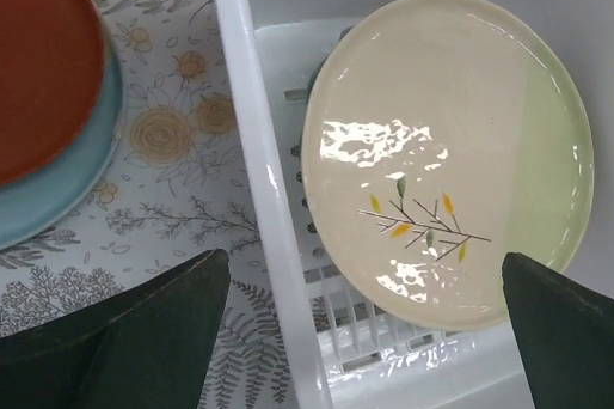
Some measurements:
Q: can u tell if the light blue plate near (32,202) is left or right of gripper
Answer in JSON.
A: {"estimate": "left"}
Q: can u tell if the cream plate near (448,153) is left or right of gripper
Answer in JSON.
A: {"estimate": "right"}
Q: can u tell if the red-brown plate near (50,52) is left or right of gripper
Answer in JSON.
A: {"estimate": "left"}
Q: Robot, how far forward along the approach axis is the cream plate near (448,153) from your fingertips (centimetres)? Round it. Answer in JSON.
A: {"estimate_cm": 13}
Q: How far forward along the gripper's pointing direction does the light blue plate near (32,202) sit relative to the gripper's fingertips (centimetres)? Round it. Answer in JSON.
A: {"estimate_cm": 10}
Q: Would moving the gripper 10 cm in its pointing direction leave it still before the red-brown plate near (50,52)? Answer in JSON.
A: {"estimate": true}
